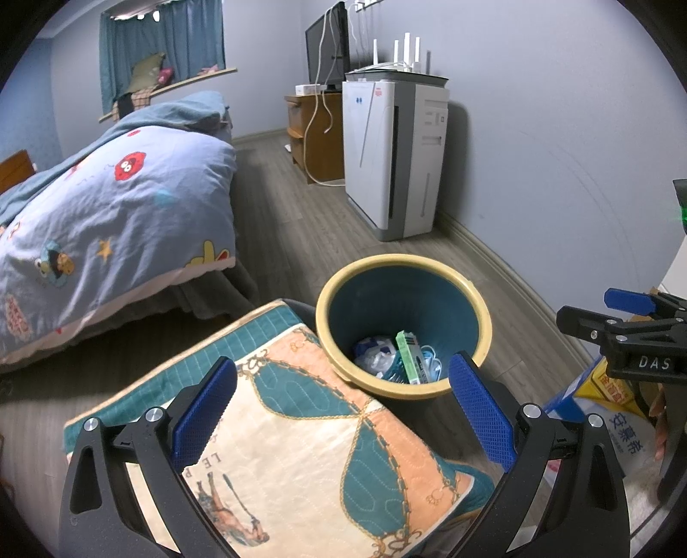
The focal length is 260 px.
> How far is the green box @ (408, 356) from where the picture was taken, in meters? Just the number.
0.444
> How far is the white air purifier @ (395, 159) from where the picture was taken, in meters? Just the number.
0.748
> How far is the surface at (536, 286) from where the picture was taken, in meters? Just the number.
0.636
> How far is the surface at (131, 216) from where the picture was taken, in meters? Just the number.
0.343
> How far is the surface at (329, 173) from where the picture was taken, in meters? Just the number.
1.363
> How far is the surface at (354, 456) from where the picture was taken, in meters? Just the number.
0.254
